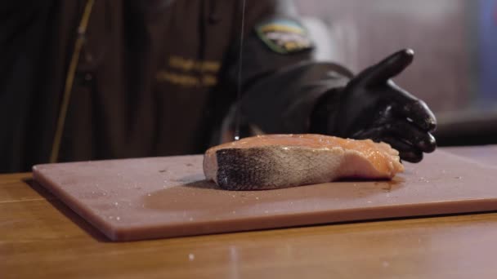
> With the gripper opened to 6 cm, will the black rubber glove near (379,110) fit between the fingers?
No.
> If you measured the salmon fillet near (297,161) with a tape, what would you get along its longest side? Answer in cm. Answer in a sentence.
It's 16.2 cm long.
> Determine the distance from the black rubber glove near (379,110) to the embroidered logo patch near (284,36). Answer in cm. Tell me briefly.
Approximately 46.5 cm.
